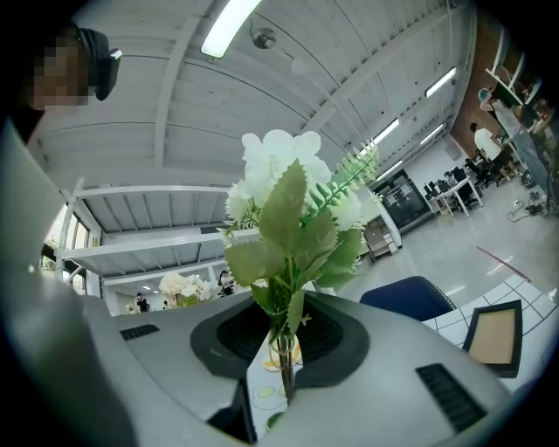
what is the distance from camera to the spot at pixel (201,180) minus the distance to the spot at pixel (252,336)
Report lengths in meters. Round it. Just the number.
1.8
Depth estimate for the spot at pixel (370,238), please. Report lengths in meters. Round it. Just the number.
4.1
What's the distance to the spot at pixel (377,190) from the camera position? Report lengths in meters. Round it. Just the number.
4.7
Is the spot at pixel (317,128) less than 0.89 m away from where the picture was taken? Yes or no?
no
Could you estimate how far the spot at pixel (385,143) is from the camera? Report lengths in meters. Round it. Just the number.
2.8
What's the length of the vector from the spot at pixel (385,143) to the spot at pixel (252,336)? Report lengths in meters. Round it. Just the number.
4.7
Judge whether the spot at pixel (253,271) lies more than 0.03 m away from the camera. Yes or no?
yes
